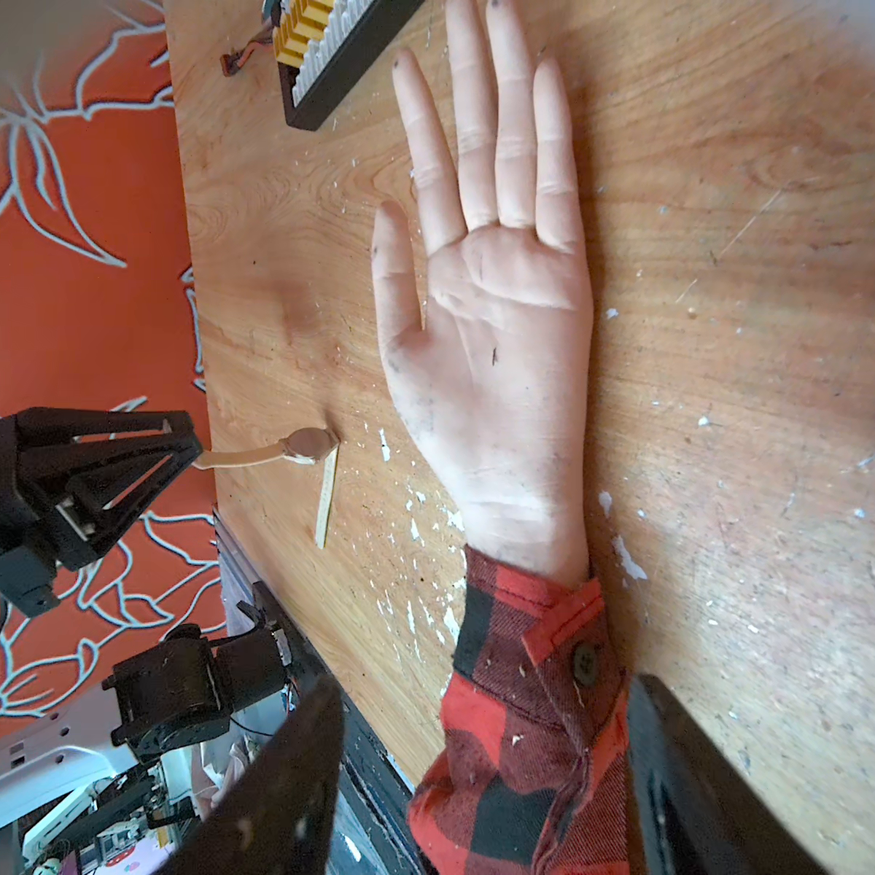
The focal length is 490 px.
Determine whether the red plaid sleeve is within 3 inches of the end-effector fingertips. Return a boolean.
false
